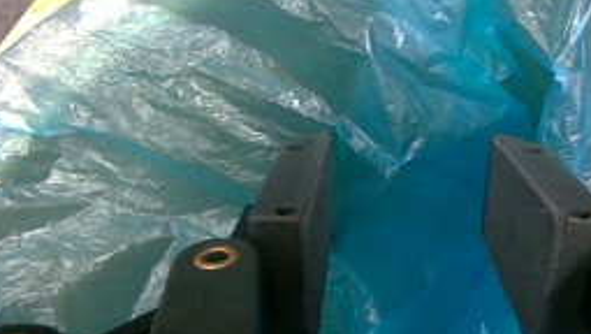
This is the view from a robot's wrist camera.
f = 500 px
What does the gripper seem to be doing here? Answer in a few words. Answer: Reaching toward thin plastic
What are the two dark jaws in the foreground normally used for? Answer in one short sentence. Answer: They are used to grasp and hold things.
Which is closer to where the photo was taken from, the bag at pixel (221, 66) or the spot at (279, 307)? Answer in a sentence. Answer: Comparing the bag at pixel (221, 66) and the spot at (279, 307), the smaller distance from the camera belongs to the spot at (279, 307).
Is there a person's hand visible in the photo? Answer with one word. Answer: No
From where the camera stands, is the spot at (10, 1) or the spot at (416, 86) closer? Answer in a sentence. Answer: Looking at the spot at (10, 1) and the spot at (416, 86), the camera sits closer to the spot at (416, 86).
